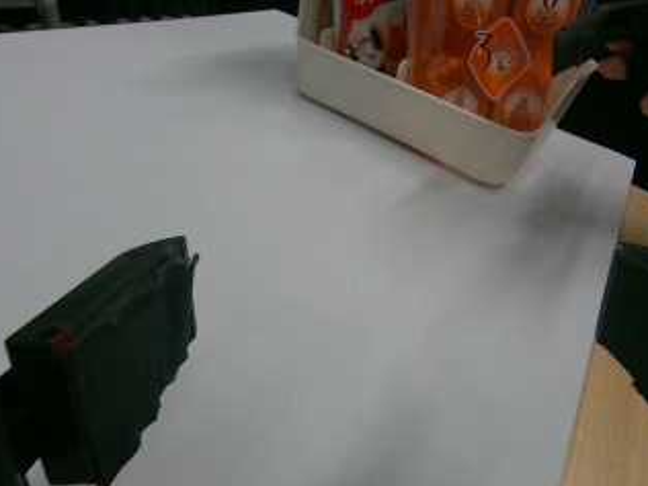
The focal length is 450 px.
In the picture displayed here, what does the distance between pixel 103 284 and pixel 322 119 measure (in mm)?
330

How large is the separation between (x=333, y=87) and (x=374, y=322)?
9.30 inches

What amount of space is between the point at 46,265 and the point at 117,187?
0.222 ft

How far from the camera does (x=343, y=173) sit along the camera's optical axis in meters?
0.320

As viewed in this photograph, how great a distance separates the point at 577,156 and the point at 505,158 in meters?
0.171

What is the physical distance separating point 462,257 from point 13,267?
0.231 metres

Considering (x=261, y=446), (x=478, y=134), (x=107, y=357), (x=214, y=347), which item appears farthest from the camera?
(x=478, y=134)

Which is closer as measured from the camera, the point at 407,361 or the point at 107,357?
the point at 107,357

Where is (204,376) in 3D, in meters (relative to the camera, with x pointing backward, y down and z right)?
(-0.178, 0.053, -0.047)

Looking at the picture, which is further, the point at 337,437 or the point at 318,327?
the point at 318,327

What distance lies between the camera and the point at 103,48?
40.9 cm

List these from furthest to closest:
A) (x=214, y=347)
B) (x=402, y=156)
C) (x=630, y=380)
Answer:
(x=402, y=156), (x=630, y=380), (x=214, y=347)

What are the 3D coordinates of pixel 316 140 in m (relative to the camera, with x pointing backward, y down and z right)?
(-0.351, -0.080, -0.005)

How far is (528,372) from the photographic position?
209 millimetres

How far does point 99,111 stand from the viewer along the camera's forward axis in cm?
32.2

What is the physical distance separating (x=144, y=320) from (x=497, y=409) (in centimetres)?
16.8

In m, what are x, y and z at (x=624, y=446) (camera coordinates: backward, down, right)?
(-0.206, 0.100, 0.147)

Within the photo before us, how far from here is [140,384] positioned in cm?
7.4

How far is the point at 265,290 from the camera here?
0.220 m

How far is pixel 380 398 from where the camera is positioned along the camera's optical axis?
0.184m

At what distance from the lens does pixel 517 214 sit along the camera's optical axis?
0.324m

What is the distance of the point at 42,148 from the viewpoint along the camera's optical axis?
276 mm
